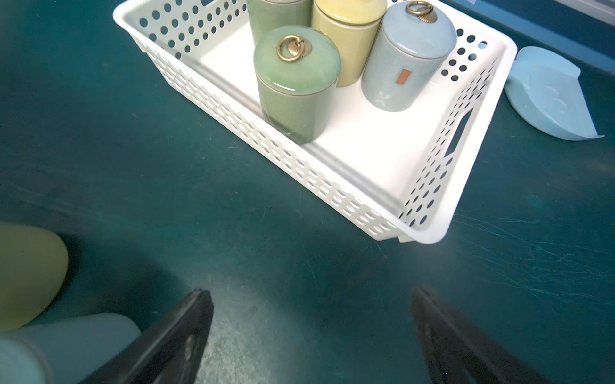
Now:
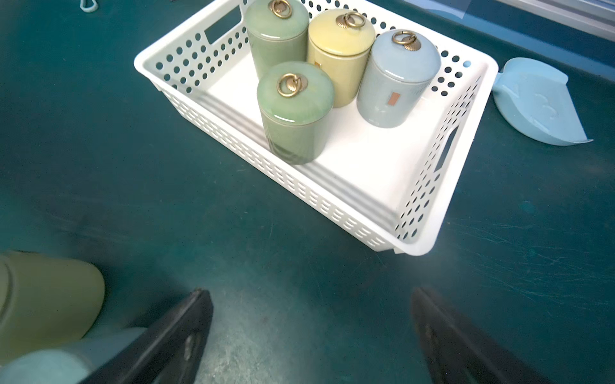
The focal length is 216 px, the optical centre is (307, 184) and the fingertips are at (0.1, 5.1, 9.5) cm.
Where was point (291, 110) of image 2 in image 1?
[292, 77]
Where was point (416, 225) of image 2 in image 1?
[425, 212]
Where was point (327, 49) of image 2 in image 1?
[333, 16]
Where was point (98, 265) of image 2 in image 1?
[66, 241]
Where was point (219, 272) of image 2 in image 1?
[204, 256]
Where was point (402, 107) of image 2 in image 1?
[411, 87]
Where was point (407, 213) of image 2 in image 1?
[412, 200]
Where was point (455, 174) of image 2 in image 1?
[471, 157]
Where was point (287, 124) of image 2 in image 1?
[286, 93]
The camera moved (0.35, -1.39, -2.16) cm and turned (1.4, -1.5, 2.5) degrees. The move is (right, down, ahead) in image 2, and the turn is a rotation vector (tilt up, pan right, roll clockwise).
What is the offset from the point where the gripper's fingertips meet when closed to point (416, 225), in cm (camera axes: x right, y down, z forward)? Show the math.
In image 1: (425, 212)
Lens distortion: small
Corrected for the turn = (425, 212) rotated by (-1.4, 1.5, -2.5) degrees = (434, 212)
Parallax in x = 434 - 416 = 18 px
Pixels from centre = 434 - 307 = 127 px
Depth = (focal length · move right - pixels from centre · move ahead) / parallax = (216 · 0.35 - 127 · (-2.16)) / 18 = (75.6 - (-274.32)) / 18 = 349.92 / 18 = 19.4 cm
Right of the camera ≈ 9.8 cm
Down from the camera ≈ 3.5 cm
From the fingertips = (right, down, depth) - fingertips = (9.8, 3.5, 19.4) - (0.1, 5.1, 9.5) = (9.7, -1.6, 9.9) cm
If I closed now, would that point be between the fingertips? no
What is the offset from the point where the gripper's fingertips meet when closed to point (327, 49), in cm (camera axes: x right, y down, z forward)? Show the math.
In image 1: (333, 16)
Lens distortion: small
Corrected for the turn = (333, 16) rotated by (-1.4, 1.5, -2.5) degrees = (331, 23)
Parallax in y = 23 - 49 = -26 px
Pixels from centre = 23 - 184 = -161 px
Depth = (focal length · move down - pixels from centre · move ahead) / parallax = (216 · (-1.39) - (-161) · (-2.16)) / (-26) = (-300.24 - 347.76) / (-26) = -648 / (-26) = 24.9 cm
Right of the camera ≈ 2.3 cm
Down from the camera ≈ -14.4 cm
From the fingertips = (right, down, depth) - fingertips = (2.3, -14.4, 24.9) - (0.1, 5.1, 9.5) = (2.2, -19.5, 15.4) cm
If I closed now, would that point be between the fingertips? no
